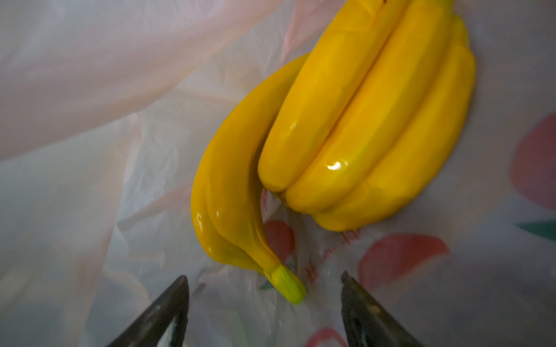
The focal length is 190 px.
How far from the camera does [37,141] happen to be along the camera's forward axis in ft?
1.010

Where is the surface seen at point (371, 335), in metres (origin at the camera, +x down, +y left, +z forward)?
(0.054, -0.037, 0.069)

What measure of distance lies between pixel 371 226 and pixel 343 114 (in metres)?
0.087

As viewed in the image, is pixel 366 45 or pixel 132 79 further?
pixel 132 79

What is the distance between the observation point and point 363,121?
100 millimetres

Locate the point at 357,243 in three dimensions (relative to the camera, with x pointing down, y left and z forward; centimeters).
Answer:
(5.0, -6.9, 15.1)

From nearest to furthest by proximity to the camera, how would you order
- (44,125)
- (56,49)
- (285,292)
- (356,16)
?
(356,16) < (285,292) < (56,49) < (44,125)

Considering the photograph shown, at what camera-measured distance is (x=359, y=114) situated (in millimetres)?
101

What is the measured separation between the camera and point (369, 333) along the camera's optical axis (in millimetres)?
70

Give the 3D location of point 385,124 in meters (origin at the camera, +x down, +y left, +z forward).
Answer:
(-0.023, -0.059, 0.097)

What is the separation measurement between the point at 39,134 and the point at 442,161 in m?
0.501

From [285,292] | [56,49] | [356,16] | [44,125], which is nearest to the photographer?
[356,16]

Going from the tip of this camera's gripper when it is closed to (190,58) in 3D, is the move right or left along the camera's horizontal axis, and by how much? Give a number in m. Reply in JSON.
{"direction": "left", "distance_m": 0.125}

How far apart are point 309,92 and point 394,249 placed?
112 mm

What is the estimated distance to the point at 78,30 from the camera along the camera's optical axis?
263 mm

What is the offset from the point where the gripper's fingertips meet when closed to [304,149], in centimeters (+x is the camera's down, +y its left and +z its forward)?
(-6.3, -2.0, 1.3)

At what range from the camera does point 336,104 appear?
0.099 metres

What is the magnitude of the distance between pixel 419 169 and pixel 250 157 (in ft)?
0.323

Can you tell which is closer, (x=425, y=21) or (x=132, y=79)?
(x=425, y=21)

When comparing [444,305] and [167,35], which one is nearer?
[444,305]

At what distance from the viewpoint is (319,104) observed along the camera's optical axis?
0.099 meters

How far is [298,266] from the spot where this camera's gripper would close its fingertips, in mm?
96

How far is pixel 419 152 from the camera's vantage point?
0.346ft

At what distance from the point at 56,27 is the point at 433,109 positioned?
0.424 m

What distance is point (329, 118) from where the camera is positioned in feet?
0.334

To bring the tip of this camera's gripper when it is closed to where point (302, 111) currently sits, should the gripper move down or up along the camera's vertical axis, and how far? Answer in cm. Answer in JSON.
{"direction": "up", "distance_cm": 8.1}

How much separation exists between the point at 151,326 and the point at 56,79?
15.16 inches
